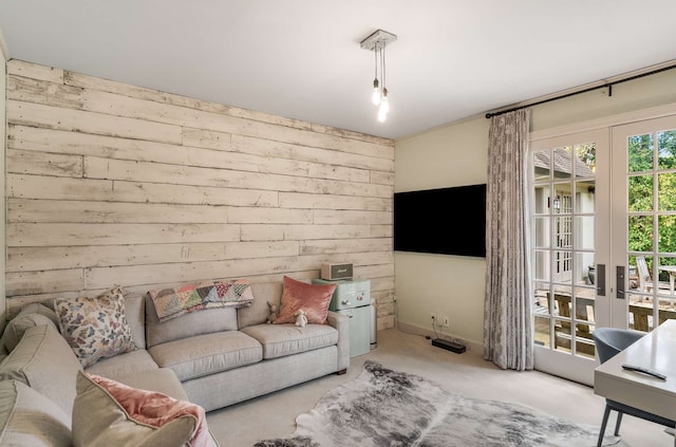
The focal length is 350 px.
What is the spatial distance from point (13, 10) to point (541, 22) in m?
3.13

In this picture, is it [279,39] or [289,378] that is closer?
[279,39]

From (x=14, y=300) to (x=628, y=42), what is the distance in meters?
4.76

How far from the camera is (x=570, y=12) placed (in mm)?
2041

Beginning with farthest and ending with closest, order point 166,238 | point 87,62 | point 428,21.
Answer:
1. point 166,238
2. point 87,62
3. point 428,21

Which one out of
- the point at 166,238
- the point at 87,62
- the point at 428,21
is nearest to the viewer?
the point at 428,21

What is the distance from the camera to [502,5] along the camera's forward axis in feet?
6.50

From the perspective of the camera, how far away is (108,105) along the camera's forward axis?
2.96 meters

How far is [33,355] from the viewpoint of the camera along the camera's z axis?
1.48m

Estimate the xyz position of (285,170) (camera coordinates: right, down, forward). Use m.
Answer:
(-0.60, -0.60, 3.99)

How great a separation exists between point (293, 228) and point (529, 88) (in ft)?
9.00

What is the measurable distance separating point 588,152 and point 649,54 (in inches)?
33.8

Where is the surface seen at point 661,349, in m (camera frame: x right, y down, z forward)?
(1.74, 0.67, 1.87)

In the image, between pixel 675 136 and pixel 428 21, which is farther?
pixel 675 136

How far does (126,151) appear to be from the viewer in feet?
9.97

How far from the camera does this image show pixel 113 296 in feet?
8.61

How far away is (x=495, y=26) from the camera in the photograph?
219 centimetres

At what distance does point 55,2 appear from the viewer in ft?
6.41

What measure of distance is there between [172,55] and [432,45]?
1871 mm

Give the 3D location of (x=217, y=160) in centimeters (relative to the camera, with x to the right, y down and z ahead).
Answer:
(-122, -64, 352)

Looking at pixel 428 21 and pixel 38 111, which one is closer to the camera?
pixel 428 21

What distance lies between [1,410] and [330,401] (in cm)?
226

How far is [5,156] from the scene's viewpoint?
8.40 feet
